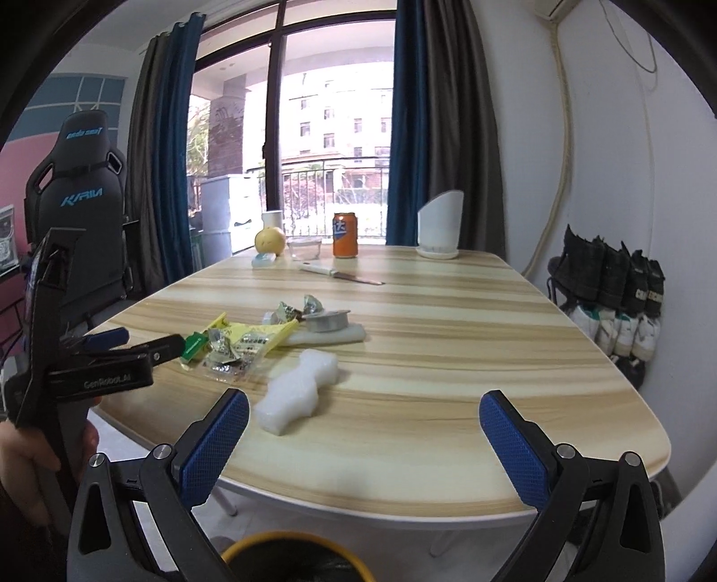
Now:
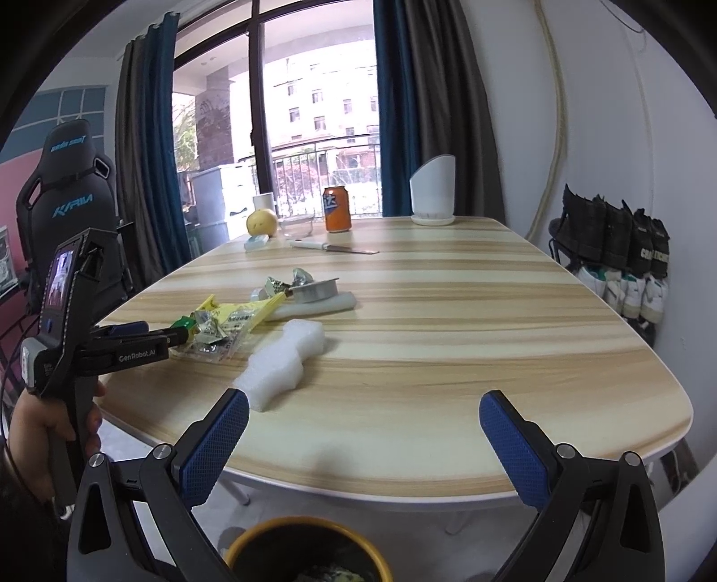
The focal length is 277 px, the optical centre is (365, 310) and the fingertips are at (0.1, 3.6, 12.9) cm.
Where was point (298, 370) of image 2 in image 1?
[315, 398]
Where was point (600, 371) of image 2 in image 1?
[586, 411]
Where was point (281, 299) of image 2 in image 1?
[294, 326]
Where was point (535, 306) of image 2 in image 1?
[531, 348]
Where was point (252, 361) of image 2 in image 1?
[271, 386]
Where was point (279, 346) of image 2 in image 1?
[297, 374]
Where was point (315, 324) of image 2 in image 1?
[330, 355]
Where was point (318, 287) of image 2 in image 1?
[331, 318]
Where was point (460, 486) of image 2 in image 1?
[458, 508]
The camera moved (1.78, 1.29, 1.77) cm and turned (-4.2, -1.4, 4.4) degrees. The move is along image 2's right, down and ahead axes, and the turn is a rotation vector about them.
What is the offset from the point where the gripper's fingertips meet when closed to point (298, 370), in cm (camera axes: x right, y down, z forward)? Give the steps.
Match in image 1: (315, 398)
Lens distortion: small
Corrected for the turn = (315, 398) rotated by (4.2, 1.4, -4.4) degrees = (329, 379)
Parallax in x = 329 - 298 = 31 px
Pixels from centre = 329 - 365 = -36 px
Depth = (focal length * move right - pixels from centre * move ahead) / parallax = (277 * 1.78 - (-36) * 1.77) / 31 = (493.06 - (-63.72)) / 31 = 556.78 / 31 = 18.0 cm
Right of the camera ~ -4.5 cm
Down from the camera ~ 4.0 cm
Offset = (right, down, depth) - fingertips = (-4.5, 4.0, 18.0) - (0.1, 3.6, 12.9) = (-4.6, 0.4, 5.1) cm
Between the fingers? no
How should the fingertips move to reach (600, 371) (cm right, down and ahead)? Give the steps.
Match in image 1: (586, 411)
Lens distortion: too large to triangulate
Depth ~ 15.8 cm
Right of the camera ~ 18.8 cm
Down from the camera ~ 4.9 cm
Offset = (right, down, depth) - fingertips = (18.8, 4.9, 15.8) - (0.1, 3.6, 12.9) = (18.7, 1.3, 2.9) cm
Between the fingers? no
